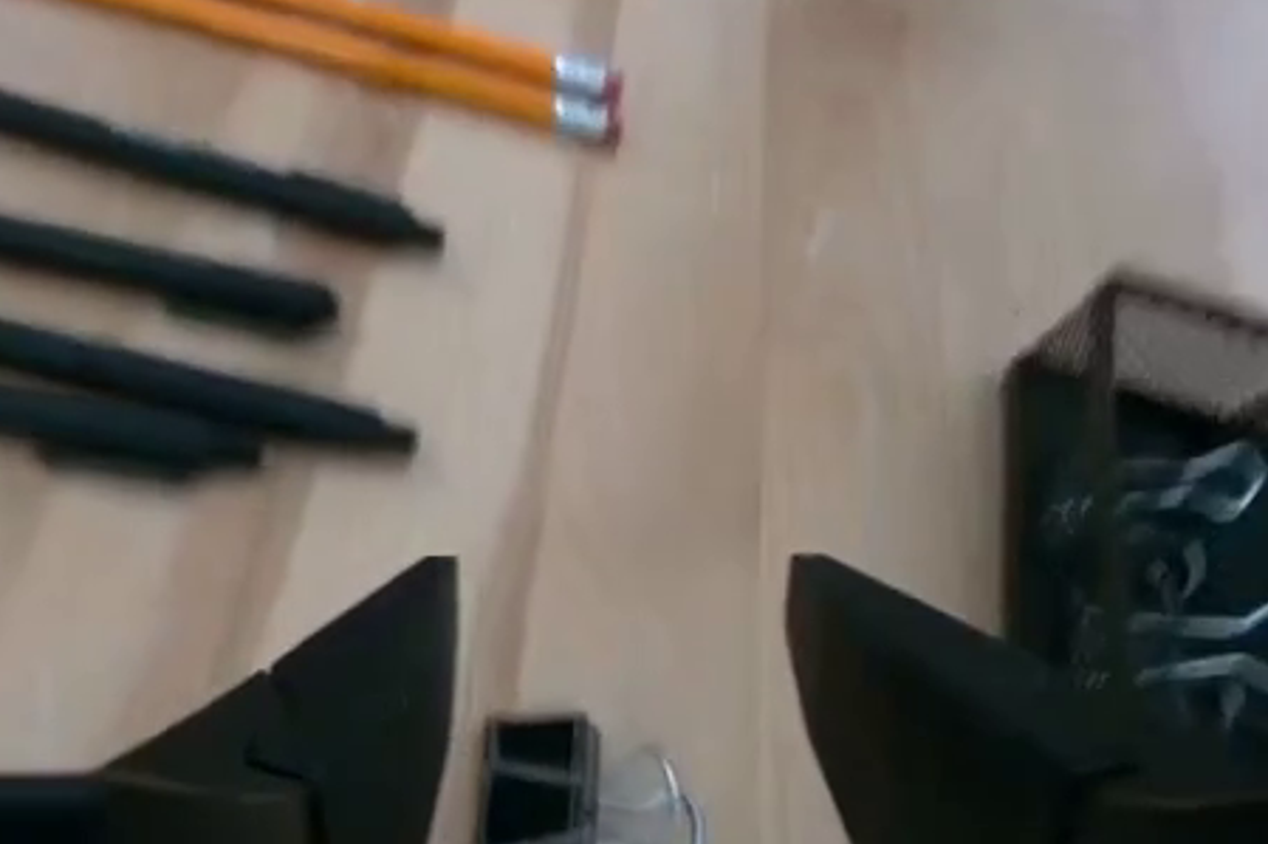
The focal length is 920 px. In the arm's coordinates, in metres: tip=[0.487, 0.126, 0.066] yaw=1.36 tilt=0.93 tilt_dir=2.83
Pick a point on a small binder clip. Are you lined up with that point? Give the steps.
Small binder clip: pixel (549, 839)
Spot straight below the gripper: (552, 715)
Gap right in the picture ~ 0.000 m
Gap up in the picture ~ -0.018 m
Picture right, in the arm's axes = (cos(yaw), sin(yaw)) = (cos(1.36), sin(1.36)) = (0.209, 0.978)
Picture up, in the arm's axes = (-sin(yaw), cos(yaw)) = (-0.978, 0.209)
Move = gap right * picture right + gap up * picture up = 0.000 * (0.209, 0.978) + (-0.018) * (-0.978, 0.209) = (0.018, -0.004) m
New position = tip + move = (0.487, 0.126) + (0.018, -0.004) = (0.505, 0.122) m
Distance to move = sqrt(0.018**2 + (-0.004)**2) = 0.018 m
Lined up (within 0.02 m)? 0.018 < 0.02, so yes
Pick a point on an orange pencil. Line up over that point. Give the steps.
Orange pencil: pixel (574, 74)
Spot straight below the gripper: (552, 715)
Gap right in the picture ~ 0.006 m
Gap up in the picture ~ 0.171 m
Picture right, in the arm's axes = (cos(yaw), sin(yaw)) = (cos(1.36), sin(1.36)) = (0.209, 0.978)
Picture up, in the arm's axes = (-sin(yaw), cos(yaw)) = (-0.978, 0.209)
Move = gap right * picture right + gap up * picture up = 0.006 * (0.209, 0.978) + 0.171 * (-0.978, 0.209) = (-0.166, 0.042) m
New position = tip + move = (0.487, 0.126) + (-0.166, 0.042) = (0.321, 0.168) m
Distance to move = sqrt((-0.166)**2 + 0.042**2) = 0.171 m
Lined up to begin with (within 0.02 m)? 0.171 >= 0.02, so no
